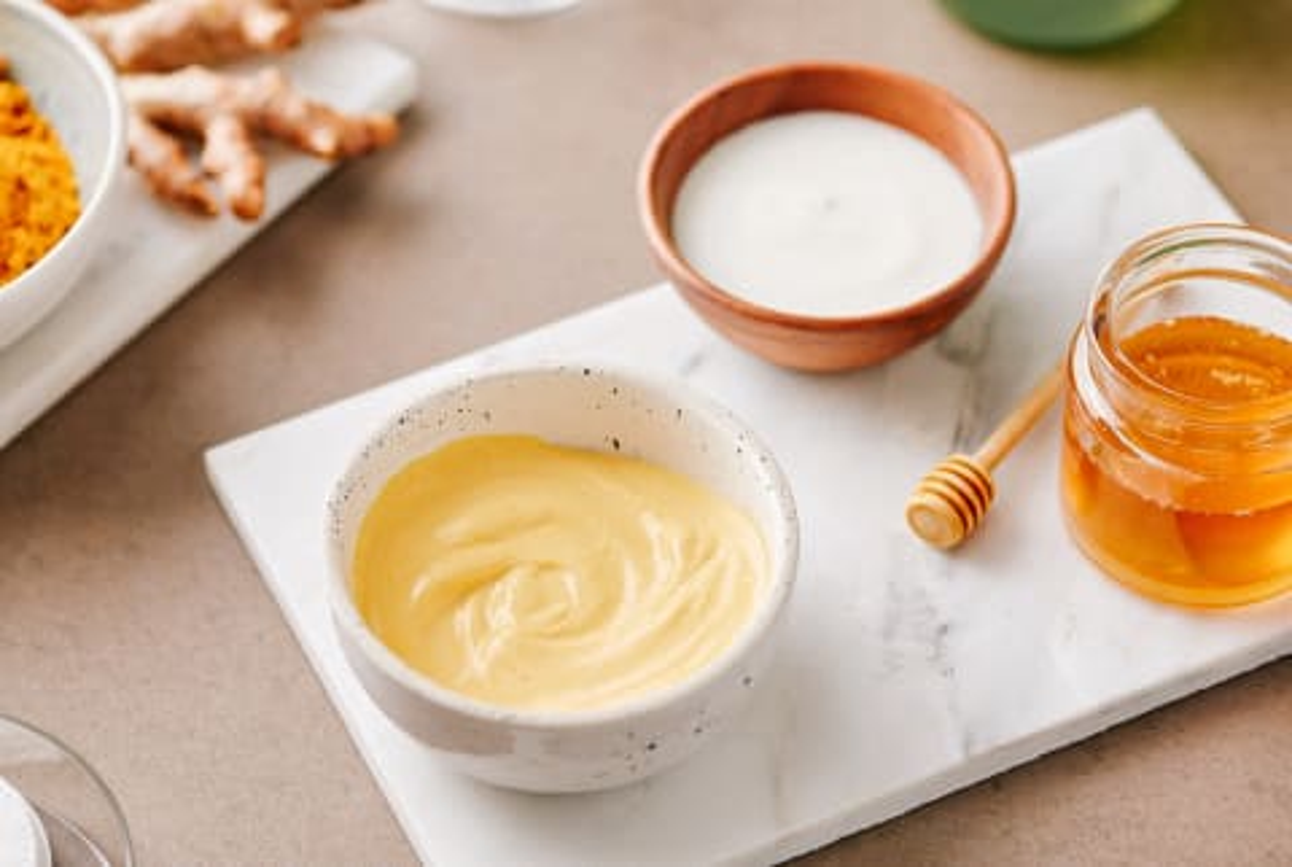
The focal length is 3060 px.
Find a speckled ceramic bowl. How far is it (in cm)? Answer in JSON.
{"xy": [580, 426], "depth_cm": 78.1}
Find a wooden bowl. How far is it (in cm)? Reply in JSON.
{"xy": [849, 98], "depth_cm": 87.3}
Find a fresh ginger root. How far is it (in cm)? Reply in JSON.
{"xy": [232, 133], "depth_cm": 89.6}
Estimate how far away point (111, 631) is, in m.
0.81
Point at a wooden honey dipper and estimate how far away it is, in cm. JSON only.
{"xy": [970, 475], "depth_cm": 79.9}
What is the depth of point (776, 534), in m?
0.74
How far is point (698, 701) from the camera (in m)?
0.71
